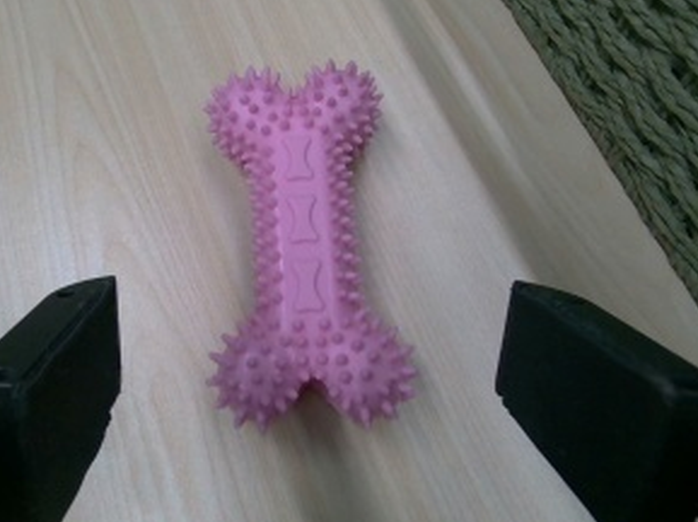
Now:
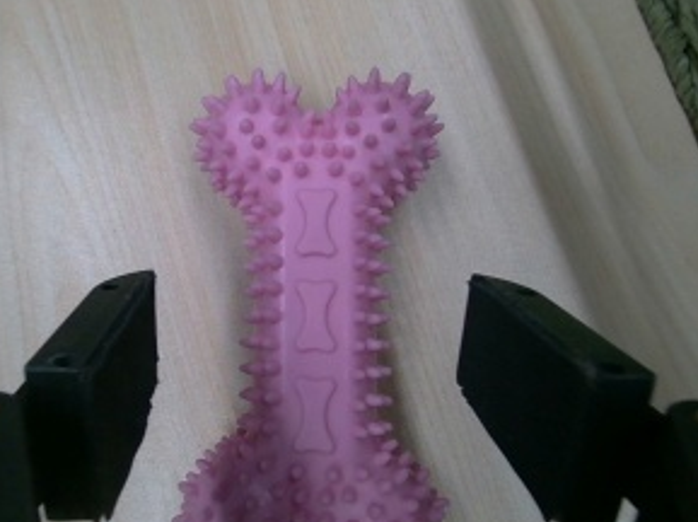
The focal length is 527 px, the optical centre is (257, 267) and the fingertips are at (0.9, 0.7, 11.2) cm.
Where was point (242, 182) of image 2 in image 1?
[243, 138]
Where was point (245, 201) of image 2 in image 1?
[246, 153]
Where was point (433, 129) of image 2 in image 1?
[375, 96]
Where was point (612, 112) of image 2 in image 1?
[508, 90]
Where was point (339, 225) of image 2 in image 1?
[314, 159]
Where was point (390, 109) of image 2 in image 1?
[343, 82]
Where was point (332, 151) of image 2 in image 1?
[305, 112]
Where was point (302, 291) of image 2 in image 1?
[291, 203]
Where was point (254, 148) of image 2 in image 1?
[251, 113]
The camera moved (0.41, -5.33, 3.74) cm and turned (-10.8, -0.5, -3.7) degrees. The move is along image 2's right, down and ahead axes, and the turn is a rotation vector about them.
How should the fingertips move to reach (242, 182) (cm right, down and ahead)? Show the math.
Match in image 1: (243, 138)
Lens distortion: small
Corrected for the turn = (243, 138) rotated by (10.8, 0.5, 3.7) degrees = (259, 26)
Parallax in y = 26 - 182 = -156 px
Pixels from centre = 26 - 267 = -241 px
Depth = (focal length * move down - pixels from centre * move ahead) / parallax = (527 * (-5.33) - (-241) * 3.74) / (-156) = (-2808.91 - (-901.34)) / (-156) = -1907.57 / (-156) = 12.2 cm
Right of the camera = (x - centre x) * depth / focal length = (242 - 257) * 12.2 / 527 = -0.3 cm
Down from the camera = (y - centre y) * depth / focal length = (182 - 267) * 12.2 / 527 = -2.0 cm
From the fingertips = (right, down, depth) - fingertips = (-0.3, -2.0, 12.2) - (0.9, 0.7, 11.2) = (-1.2, -2.7, 1.0) cm
Would the fingertips close on that exact spot? no
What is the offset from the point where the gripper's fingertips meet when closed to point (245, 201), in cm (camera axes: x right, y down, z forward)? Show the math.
Match in image 1: (246, 153)
Lens distortion: small
Corrected for the turn = (246, 153) rotated by (10.8, 0.5, 3.7) degrees = (261, 43)
Parallax in y = 43 - 201 = -158 px
Pixels from centre = 43 - 267 = -224 px
Depth = (focal length * move down - pixels from centre * move ahead) / parallax = (527 * (-5.33) - (-224) * 3.74) / (-158) = (-2808.91 - (-837.76)) / (-158) = -1971.15 / (-158) = 12.5 cm
Right of the camera = (x - centre x) * depth / focal length = (245 - 257) * 12.5 / 527 = -0.3 cm
Down from the camera = (y - centre y) * depth / focal length = (201 - 267) * 12.5 / 527 = -1.6 cm
From the fingertips = (right, down, depth) - fingertips = (-0.3, -1.6, 12.5) - (0.9, 0.7, 11.2) = (-1.2, -2.3, 1.3) cm
Would the fingertips close on that exact spot? no
